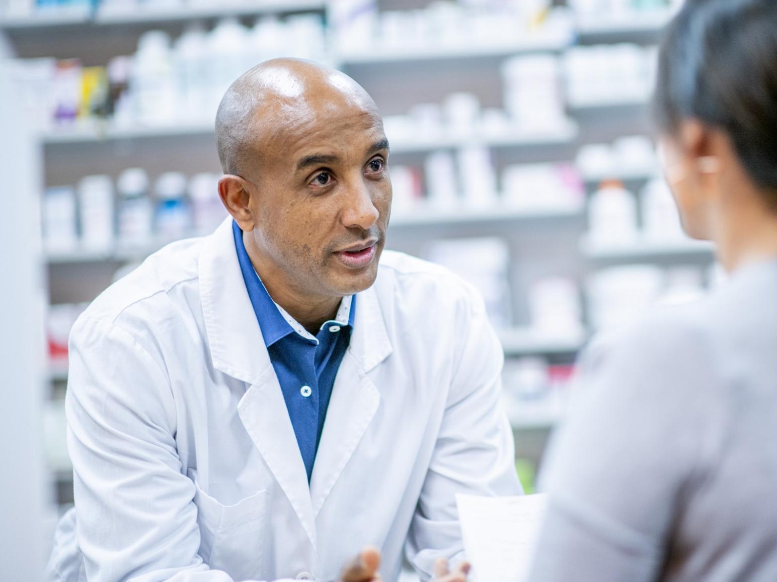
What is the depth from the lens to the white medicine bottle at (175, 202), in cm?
341.0
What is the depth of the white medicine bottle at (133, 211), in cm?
343.8
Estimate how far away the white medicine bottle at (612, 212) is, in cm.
328.5
